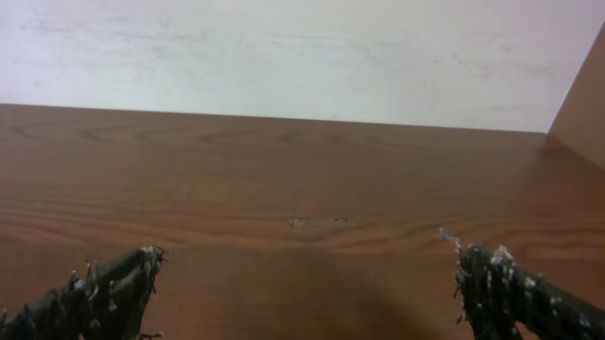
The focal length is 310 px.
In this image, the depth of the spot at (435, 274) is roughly 31 centimeters.
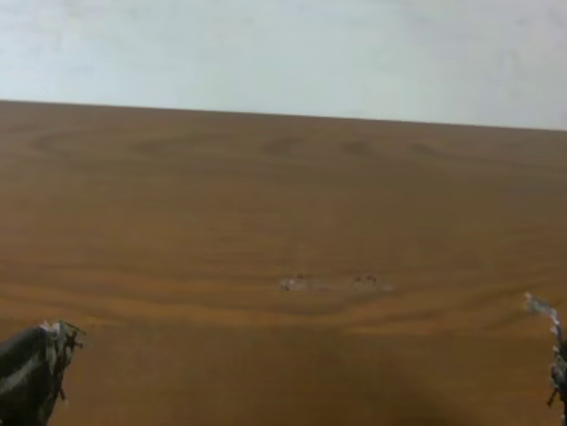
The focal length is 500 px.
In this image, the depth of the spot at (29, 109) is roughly 58 centimeters.
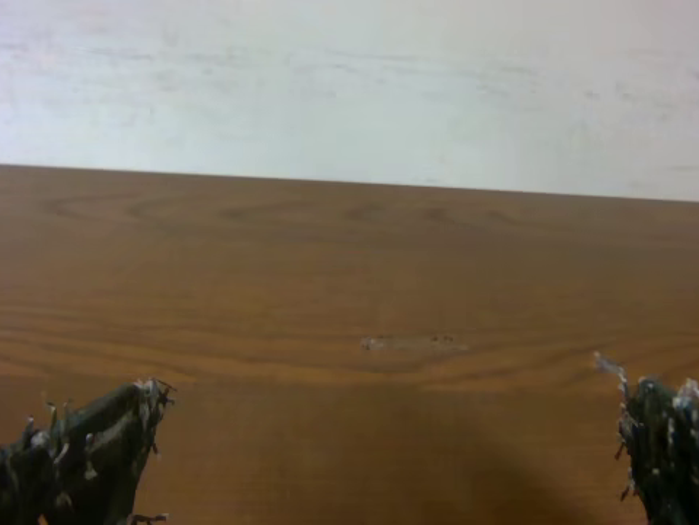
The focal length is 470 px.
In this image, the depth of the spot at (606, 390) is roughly 32 centimeters.
